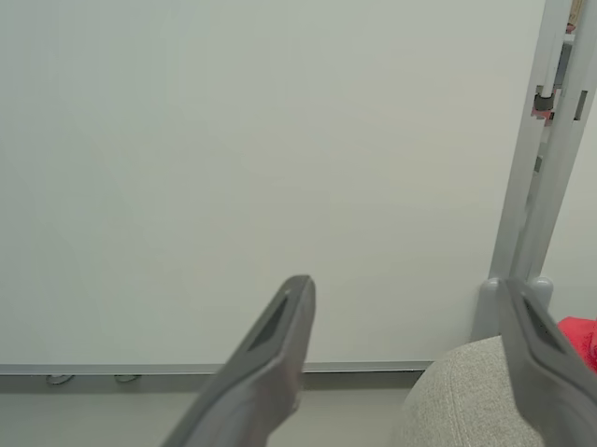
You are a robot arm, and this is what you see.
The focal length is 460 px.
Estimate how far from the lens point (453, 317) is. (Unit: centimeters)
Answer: About 64.4 cm from the camera.
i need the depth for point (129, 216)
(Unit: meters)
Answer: Its depth is about 0.612 m.
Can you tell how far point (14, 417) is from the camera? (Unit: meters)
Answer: About 0.746 m.
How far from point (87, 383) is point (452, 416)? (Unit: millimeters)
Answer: They're about 683 mm apart.
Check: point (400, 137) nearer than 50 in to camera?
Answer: yes
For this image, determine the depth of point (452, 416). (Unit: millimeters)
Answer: It's roughly 304 mm from the lens.
